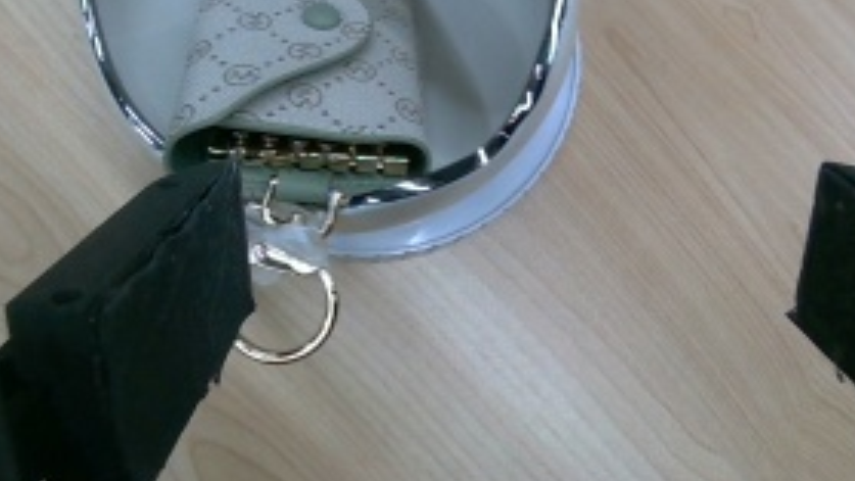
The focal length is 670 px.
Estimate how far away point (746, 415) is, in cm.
26.0
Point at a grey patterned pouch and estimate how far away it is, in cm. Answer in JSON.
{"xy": [301, 84], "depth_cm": 16.7}
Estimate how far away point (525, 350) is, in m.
0.25
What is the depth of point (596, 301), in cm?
25.7
